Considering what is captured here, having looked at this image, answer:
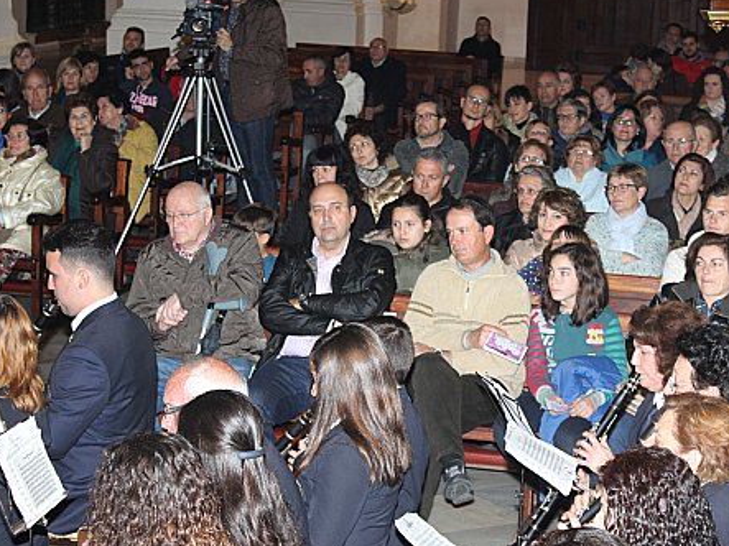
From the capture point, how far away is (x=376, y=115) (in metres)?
15.5

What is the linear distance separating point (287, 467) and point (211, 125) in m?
7.78

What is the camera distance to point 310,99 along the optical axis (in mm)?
14631

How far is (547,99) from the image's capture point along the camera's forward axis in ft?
47.9

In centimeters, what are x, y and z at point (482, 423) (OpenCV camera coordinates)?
(52, 66, 714)

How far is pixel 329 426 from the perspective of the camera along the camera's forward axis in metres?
4.58

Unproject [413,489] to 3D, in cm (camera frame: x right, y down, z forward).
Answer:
(15, 66, 499)

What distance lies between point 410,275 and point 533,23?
18.0 metres

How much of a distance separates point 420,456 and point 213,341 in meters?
2.37

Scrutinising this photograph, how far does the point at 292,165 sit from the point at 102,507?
9.16 m

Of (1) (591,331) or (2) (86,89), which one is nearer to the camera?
(1) (591,331)

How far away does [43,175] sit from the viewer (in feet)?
32.8

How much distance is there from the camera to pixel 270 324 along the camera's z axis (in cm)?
713

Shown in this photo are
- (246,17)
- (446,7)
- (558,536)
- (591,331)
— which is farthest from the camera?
(446,7)

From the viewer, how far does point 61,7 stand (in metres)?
24.4

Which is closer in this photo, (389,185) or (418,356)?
(418,356)

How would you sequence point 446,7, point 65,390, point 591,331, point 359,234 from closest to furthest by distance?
point 65,390 < point 591,331 < point 359,234 < point 446,7

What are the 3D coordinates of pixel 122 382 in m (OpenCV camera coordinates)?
(-0.80, 0.36, 5.46)

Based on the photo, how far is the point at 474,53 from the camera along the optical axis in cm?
2089

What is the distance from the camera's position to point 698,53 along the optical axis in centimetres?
2055

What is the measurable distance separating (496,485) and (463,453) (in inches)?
29.2

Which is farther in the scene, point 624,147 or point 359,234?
point 624,147

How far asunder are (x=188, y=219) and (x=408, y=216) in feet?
3.76
